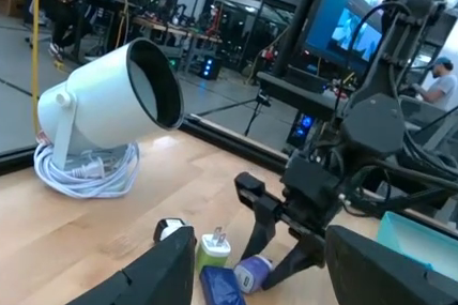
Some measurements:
The white domed lamp located at <112, 93> is at a depth of 36.6 cm.
You point straight at the white domed lamp located at <112, 93> after moving 13.1 cm to the left and 1.4 cm up.
